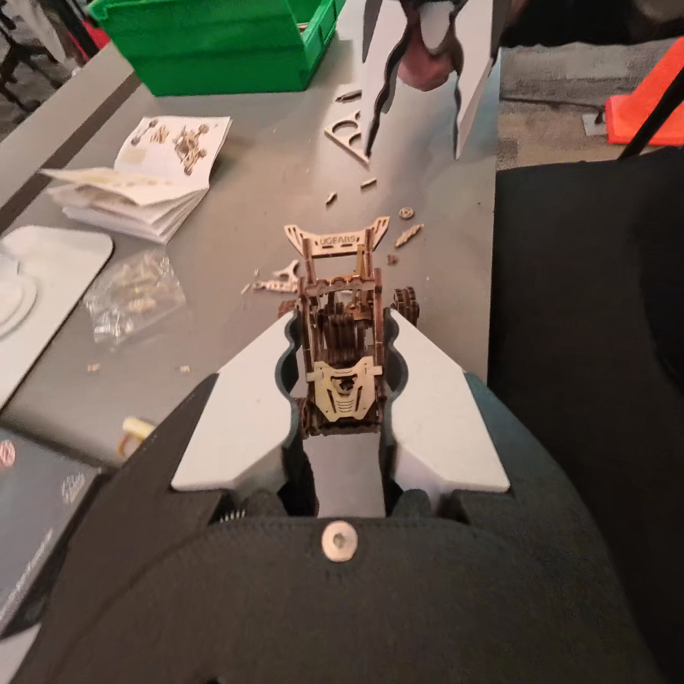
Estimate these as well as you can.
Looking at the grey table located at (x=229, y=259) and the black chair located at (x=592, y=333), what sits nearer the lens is the black chair.
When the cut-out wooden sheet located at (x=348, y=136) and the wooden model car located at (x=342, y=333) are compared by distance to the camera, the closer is the wooden model car.
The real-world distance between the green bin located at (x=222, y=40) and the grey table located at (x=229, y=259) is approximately 0.32 m.
